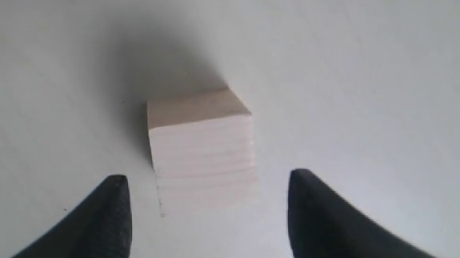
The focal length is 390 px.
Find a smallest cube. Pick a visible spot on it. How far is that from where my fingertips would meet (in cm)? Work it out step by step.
Where the fingertips would meet: pixel (207, 202), depth: about 12.0 cm
Smallest cube: pixel (199, 132), depth: about 14.6 cm
Ahead = object depth - fingertip depth = 14.6 - 12.0 = 2.6 cm
Right of the fingertips: about -0.3 cm
Down from the fingertips: about -1.9 cm
Total distance = sqrt(ahead^2 + right^2 + down^2) = sqrt(2.6^2 + (-0.3)^2 + (-1.9)^2) = 3.2 cm
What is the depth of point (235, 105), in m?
0.160
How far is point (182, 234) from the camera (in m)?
0.201
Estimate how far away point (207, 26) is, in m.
0.176
